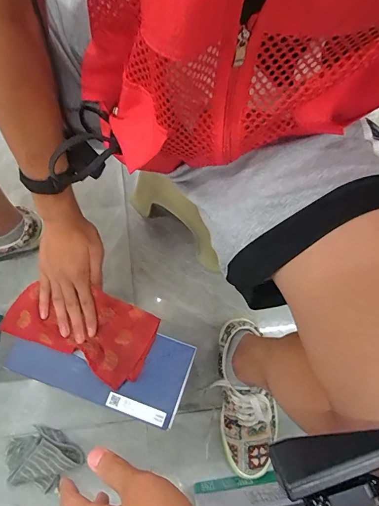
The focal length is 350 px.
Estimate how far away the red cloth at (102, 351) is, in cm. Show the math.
Edges: (20, 294), (145, 360)
True size ~ 21.5 cm
Size in the image = sqrt((145 - 20)**2 + (360 - 294)**2) = 141 px
Distance from the camera = focal length * true size / size in the image = 350 * 21.5 / 141 = 53.4 cm
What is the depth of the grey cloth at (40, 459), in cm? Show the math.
Edges: (4, 459), (85, 459)
True size ~ 15.2 cm
Size in the image = 85 - 4 = 81 px
Distance from the camera = focal length * true size / size in the image = 350 * 15.2 / 81 = 65.7 cm
